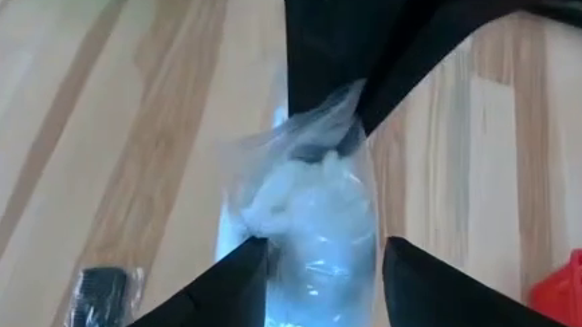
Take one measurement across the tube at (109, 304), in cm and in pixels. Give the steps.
Physical span ≈ 4.0 cm
Edge pixels: (70, 304), (137, 304)
Span in pixels = 137 − 70 = 67 px
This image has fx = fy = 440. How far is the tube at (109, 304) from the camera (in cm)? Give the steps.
Depth = focal length × physical span / span in pixels = 440 × 4.0 / 67 = 26.3 cm
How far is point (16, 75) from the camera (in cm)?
31.7
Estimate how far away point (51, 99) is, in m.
0.314
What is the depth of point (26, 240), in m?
0.273
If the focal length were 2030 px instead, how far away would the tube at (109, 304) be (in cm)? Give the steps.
Depth = focal length × physical span / span in pixels = 2030 × 4.0 / 67 = 121.2 cm
